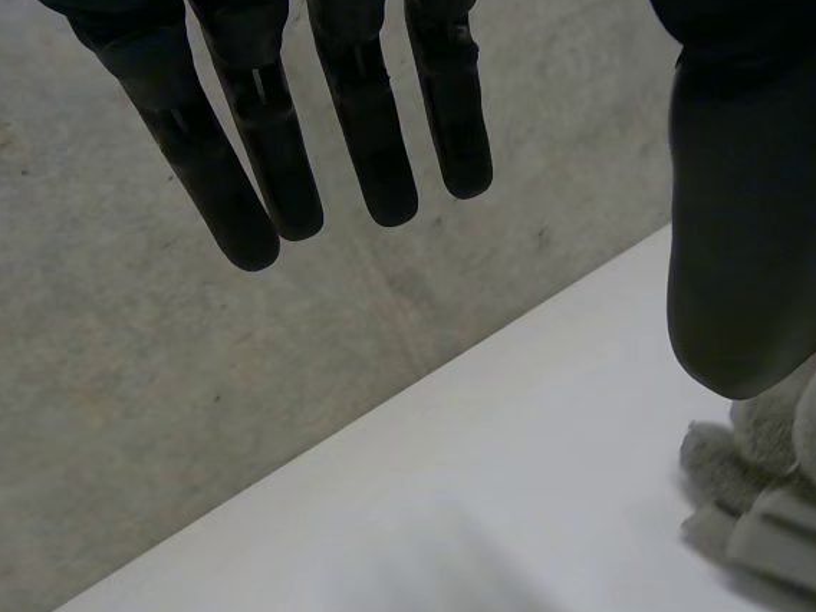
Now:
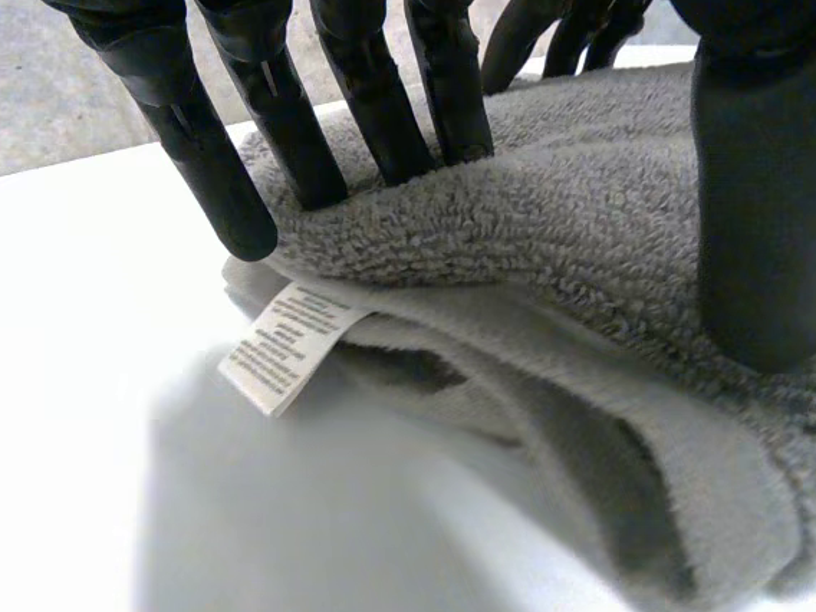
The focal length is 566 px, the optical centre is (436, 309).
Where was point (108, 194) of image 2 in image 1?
[437, 443]
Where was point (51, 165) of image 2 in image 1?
[362, 415]
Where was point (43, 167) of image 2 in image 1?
[357, 418]
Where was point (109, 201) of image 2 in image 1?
[444, 452]
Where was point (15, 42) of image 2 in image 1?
[328, 327]
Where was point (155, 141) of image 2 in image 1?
[433, 370]
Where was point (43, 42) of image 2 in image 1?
[345, 320]
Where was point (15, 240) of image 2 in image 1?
[393, 511]
